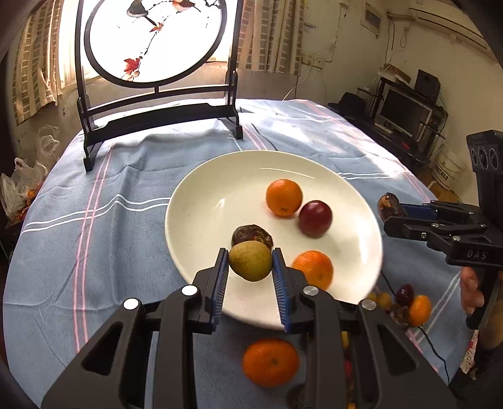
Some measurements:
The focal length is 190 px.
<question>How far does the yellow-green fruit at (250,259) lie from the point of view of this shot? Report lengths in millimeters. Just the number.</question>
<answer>109</answer>
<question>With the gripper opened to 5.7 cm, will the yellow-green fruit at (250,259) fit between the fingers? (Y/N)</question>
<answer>Y</answer>
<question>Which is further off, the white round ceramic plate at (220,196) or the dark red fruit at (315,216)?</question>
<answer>white round ceramic plate</answer>
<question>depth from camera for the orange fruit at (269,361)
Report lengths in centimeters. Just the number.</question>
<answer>10.5</answer>
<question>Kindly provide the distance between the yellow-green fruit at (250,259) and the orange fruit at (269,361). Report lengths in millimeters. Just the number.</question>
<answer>82</answer>
